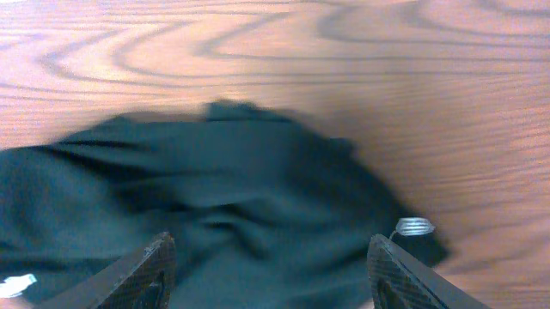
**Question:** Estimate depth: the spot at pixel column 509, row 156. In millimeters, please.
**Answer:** About 247 millimeters.

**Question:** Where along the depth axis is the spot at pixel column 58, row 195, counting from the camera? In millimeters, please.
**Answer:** 273 millimeters or so.

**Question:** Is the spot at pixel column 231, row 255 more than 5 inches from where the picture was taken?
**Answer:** yes

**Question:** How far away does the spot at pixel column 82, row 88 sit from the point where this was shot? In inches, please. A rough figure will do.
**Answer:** Roughly 13 inches from the viewpoint.

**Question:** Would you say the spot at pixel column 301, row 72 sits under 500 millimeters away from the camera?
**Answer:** yes

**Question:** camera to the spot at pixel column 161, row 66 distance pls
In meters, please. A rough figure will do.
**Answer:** Approximately 0.32 meters.

